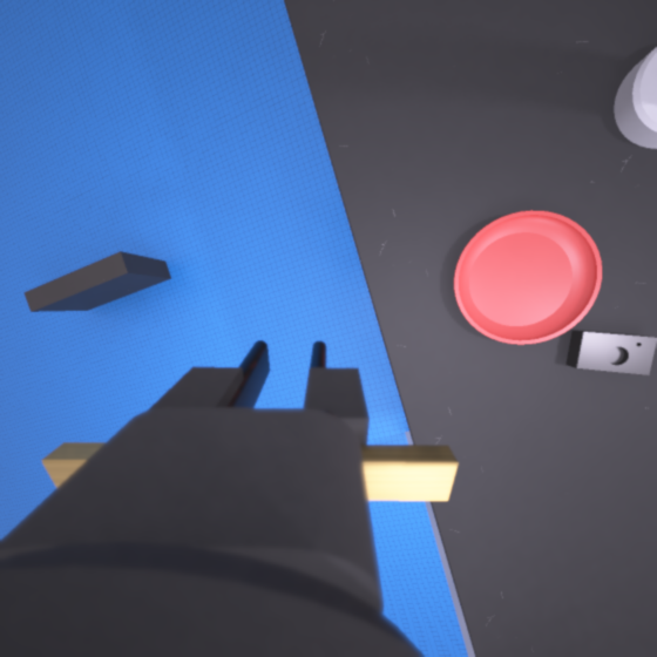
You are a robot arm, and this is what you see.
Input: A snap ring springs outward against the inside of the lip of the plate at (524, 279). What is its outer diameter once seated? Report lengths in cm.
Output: 13.0 centimetres
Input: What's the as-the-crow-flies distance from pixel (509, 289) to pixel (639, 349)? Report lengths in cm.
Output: 13.2 centimetres
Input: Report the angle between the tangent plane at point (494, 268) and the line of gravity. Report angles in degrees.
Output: 90°
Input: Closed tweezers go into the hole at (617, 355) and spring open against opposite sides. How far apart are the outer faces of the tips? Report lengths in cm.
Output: 2.0 centimetres
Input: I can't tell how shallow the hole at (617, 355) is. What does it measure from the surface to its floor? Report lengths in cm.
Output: 0.5 centimetres
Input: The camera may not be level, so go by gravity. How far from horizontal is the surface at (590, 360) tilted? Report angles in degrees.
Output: 0°
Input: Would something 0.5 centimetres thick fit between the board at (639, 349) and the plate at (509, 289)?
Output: yes
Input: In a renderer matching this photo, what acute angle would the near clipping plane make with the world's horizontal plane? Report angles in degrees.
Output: 11°
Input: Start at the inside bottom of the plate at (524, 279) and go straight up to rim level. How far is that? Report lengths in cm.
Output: 1.0 centimetres
